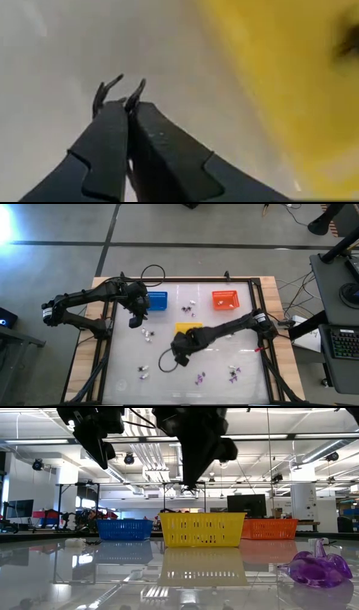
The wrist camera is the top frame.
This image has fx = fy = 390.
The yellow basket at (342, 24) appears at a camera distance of 20.7 cm.
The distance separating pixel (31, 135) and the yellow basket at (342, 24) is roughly 16.5 cm.
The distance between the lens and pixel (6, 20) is 18.5 cm.
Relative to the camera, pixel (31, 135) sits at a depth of 19.8 cm.
